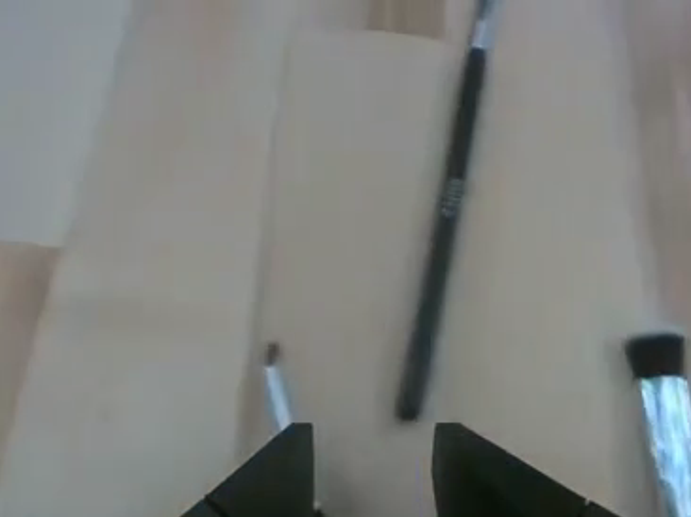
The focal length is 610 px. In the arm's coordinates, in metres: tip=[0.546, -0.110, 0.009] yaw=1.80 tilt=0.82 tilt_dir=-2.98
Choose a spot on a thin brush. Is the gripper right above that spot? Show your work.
Thin brush: at (282, 404)
Going straight down, the gripper lands at: (375, 471)
Gap right in the picture ≈ -0.018 m
Gap up in the picture ≈ 0.014 m
Picture right, in the arm's axes = (cos(yaw), sin(yaw)) = (cos(1.80), sin(1.80)) = (-0.227, 0.974)
Picture up, in the arm's axes = (-sin(yaw), cos(yaw)) = (-0.974, -0.227)
Move = gap right × picture right + gap up × picture up = -0.018 × (-0.227, 0.974) + 0.014 × (-0.974, -0.227) = (-0.010, -0.021) m
New position = tip + move = (0.546, -0.110) + (-0.010, -0.021) = (0.536, -0.131) m
Distance to move = √((-0.010)² + (-0.021)²) = 0.023 m
Lined up (within 0.02 m)? 0.023 ≥ 0.02, so no
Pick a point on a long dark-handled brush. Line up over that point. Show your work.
Long dark-handled brush: at (442, 210)
Going straight down, the gripper lands at: (375, 471)
Gap right in the picture ≈ 0.018 m
Gap up in the picture ≈ 0.063 m
Picture right, in the arm's axes = (cos(yaw), sin(yaw)) = (cos(1.80), sin(1.80)) = (-0.227, 0.974)
Picture up, in the arm's axes = (-sin(yaw), cos(yaw)) = (-0.974, -0.227)
Move = gap right × picture right + gap up × picture up = 0.018 × (-0.227, 0.974) + 0.063 × (-0.974, -0.227) = (-0.065, 0.003) m
New position = tip + move = (0.546, -0.110) + (-0.065, 0.003) = (0.481, -0.107) m
Distance to move = √((-0.065)² + 0.003²) = 0.065 m
Lined up before the move (within 0.02 m)? 0.065 ≥ 0.02, so no
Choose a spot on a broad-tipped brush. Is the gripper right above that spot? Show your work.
Broad-tipped brush: at (663, 425)
Going straight down, the gripper lands at: (375, 471)
Gap right in the picture ≈ 0.062 m
Gap up in the picture ≈ 0.011 m
Picture right, in the arm's axes = (cos(yaw), sin(yaw)) = (cos(1.80), sin(1.80)) = (-0.227, 0.974)
Picture up, in the arm's axes = (-sin(yaw), cos(yaw)) = (-0.974, -0.227)
Move = gap right × picture right + gap up × picture up = 0.062 × (-0.227, 0.974) + 0.011 × (-0.974, -0.227) = (-0.025, 0.058) m
New position = tip + move = (0.546, -0.110) + (-0.025, 0.058) = (0.521, -0.052) m
Distance to move = √((-0.025)² + 0.058²) = 0.063 m
Lined up (within 0.02 m)? 0.063 ≥ 0.02, so no
